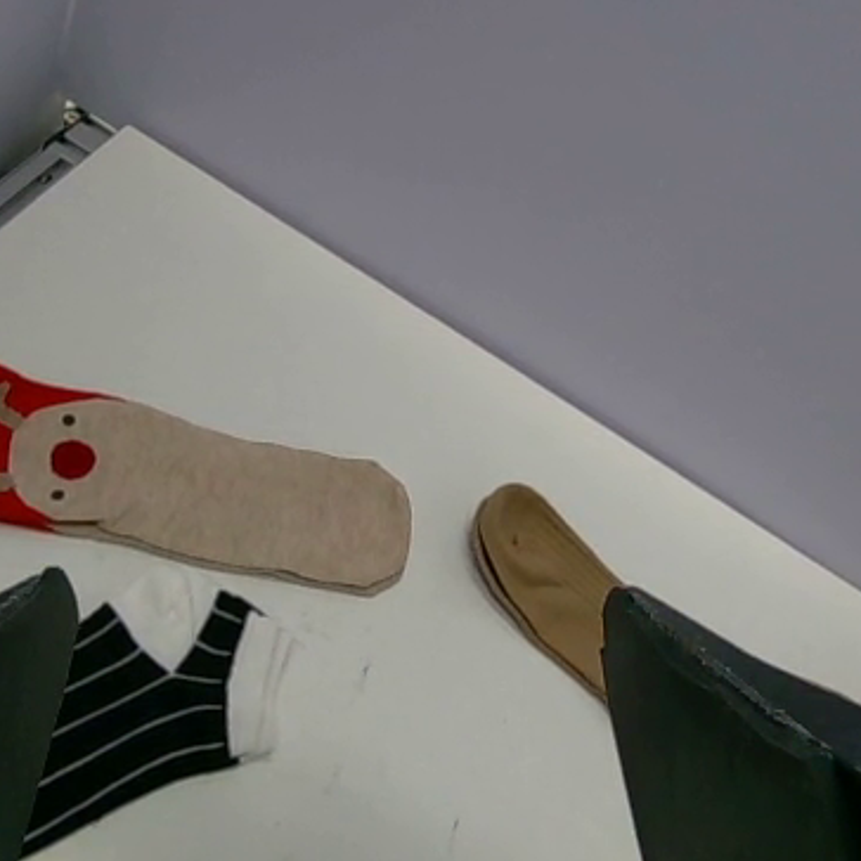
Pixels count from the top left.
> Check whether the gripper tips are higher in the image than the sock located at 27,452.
No
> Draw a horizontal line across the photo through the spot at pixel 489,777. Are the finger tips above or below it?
Above
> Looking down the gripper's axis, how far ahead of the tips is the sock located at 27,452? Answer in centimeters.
21.3 centimeters
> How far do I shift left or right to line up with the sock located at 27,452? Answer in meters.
Left by 0.162 meters
